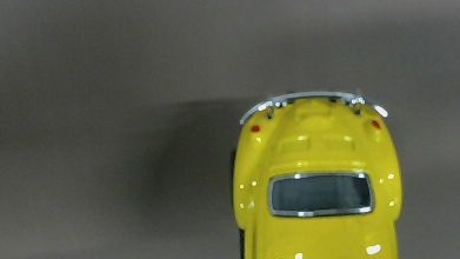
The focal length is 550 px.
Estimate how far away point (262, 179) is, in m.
0.143
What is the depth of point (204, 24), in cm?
18.0
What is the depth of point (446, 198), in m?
0.215
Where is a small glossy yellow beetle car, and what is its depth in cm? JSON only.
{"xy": [317, 186], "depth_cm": 14.1}
